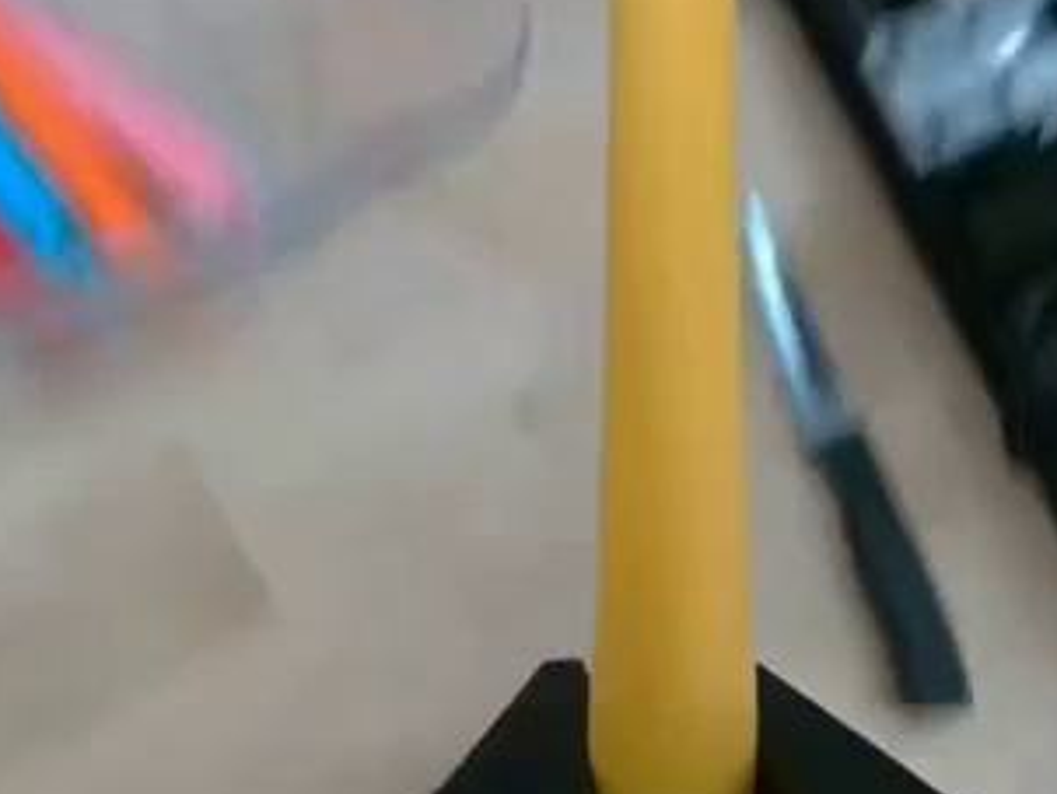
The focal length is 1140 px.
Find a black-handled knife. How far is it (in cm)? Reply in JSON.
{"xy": [883, 557], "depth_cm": 37.0}
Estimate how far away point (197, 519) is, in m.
0.271
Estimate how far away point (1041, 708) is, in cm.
40.9
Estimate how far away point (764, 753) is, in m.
0.083
